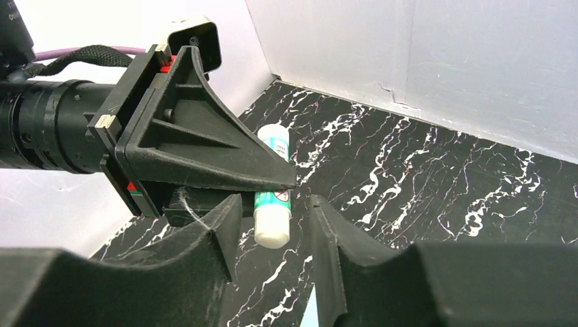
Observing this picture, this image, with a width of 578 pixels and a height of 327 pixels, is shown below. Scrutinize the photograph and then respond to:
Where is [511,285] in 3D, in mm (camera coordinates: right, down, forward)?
(23, 13, 31)

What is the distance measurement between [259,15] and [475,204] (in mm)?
631

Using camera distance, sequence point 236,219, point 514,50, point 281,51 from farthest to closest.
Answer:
point 281,51 → point 514,50 → point 236,219

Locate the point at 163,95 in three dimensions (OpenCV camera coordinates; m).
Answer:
(-0.069, -0.039, 0.161)

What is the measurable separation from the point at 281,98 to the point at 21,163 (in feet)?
2.093

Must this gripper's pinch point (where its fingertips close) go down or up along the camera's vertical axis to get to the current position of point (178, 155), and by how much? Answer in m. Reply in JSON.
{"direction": "up", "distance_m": 0.023}

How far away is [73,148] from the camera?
0.551ft

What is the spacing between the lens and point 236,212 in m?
0.128

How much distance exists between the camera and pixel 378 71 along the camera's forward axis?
0.620 m

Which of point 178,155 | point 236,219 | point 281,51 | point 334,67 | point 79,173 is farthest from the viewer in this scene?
point 281,51

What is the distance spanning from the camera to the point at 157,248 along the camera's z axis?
80 mm

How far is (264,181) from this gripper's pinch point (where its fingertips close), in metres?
0.011

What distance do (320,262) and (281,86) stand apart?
2.458 ft

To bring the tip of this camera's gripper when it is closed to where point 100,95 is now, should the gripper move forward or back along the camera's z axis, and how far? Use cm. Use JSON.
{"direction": "forward", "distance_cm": 2.2}

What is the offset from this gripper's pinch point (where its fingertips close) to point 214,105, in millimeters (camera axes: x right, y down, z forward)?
(-37, -54, 26)

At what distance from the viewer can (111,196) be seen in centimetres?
63.0

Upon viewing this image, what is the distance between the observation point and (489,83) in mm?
489

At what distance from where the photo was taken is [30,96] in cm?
16.7

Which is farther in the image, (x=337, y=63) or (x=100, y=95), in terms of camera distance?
(x=337, y=63)

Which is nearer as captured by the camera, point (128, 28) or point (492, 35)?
point (492, 35)

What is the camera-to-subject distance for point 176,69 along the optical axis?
0.176 m

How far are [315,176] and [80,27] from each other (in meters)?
0.481

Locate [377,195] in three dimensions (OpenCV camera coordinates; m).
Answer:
(0.155, 0.052, 0.520)

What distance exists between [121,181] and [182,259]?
10.6 centimetres

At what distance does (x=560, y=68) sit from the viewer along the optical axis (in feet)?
1.358

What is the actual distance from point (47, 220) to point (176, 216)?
550 mm
